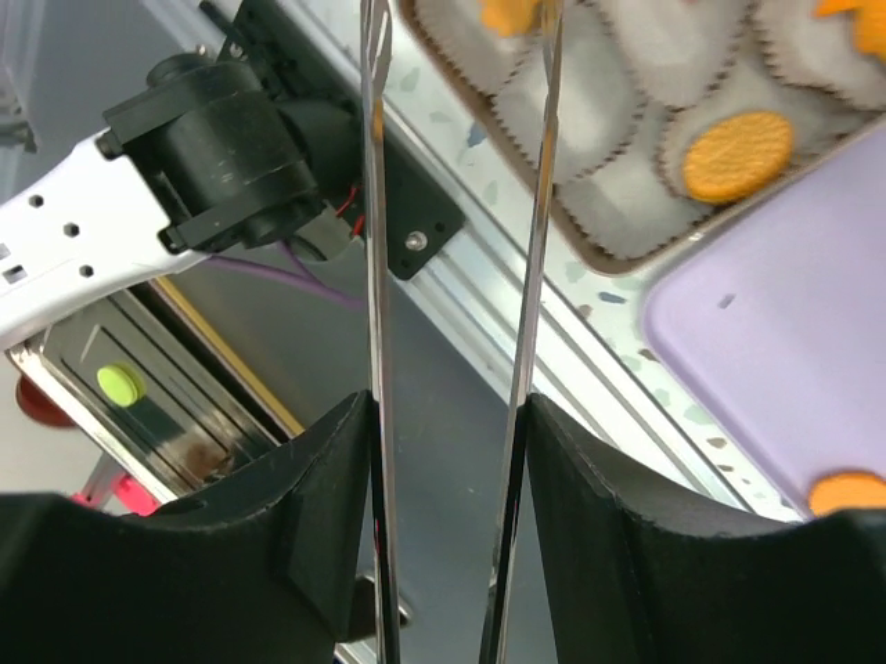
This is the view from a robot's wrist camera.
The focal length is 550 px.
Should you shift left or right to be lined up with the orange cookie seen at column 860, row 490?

Right

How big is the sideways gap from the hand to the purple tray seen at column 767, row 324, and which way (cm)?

Right 18 cm

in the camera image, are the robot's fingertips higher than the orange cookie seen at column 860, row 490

Yes

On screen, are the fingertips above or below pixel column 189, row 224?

Below

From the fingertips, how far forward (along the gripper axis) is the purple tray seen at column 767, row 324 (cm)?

Roughly 12 cm

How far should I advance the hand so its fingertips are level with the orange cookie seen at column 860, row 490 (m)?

Roughly 0.05 m

